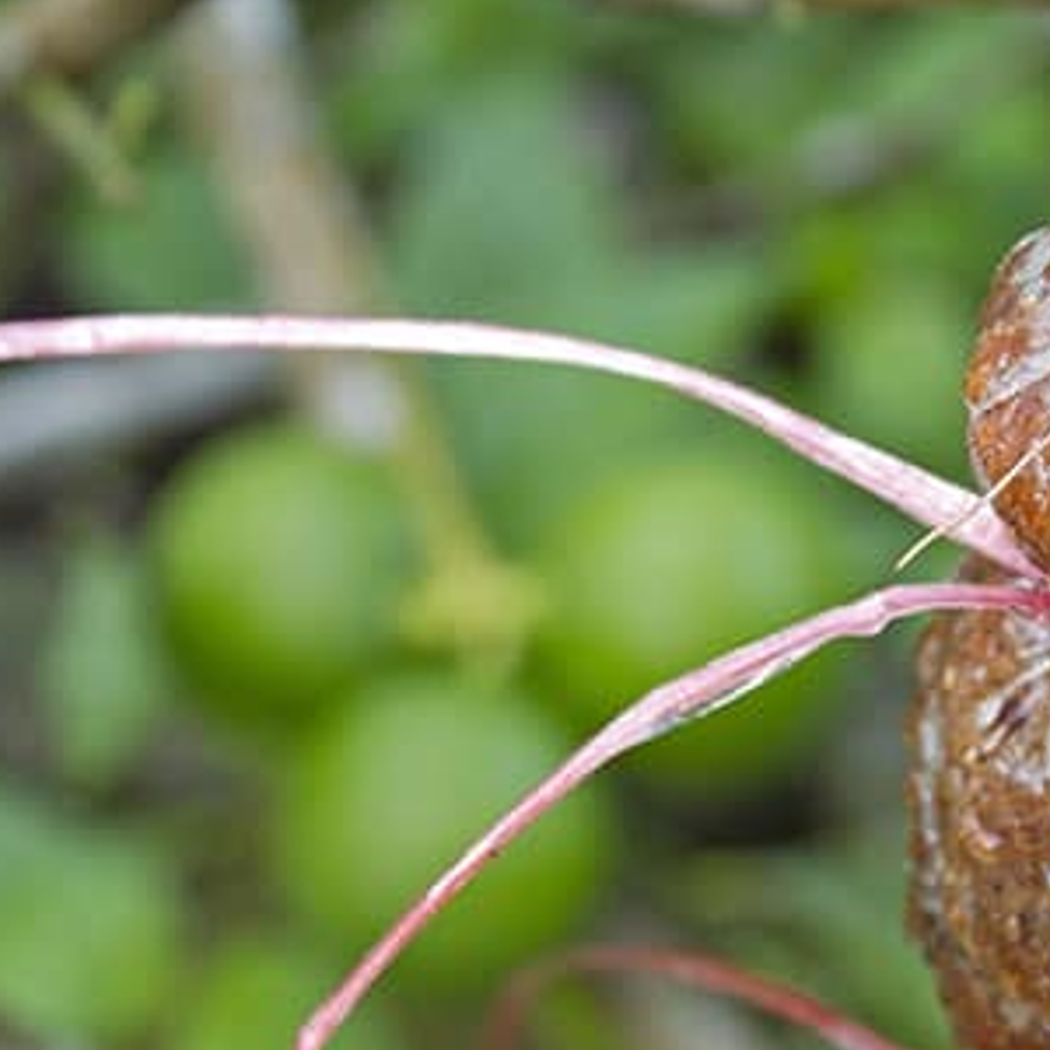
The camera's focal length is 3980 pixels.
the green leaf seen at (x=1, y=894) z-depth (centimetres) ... 55
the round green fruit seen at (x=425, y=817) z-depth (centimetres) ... 49
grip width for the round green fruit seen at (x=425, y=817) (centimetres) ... 4
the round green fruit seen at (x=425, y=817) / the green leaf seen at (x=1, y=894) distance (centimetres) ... 8
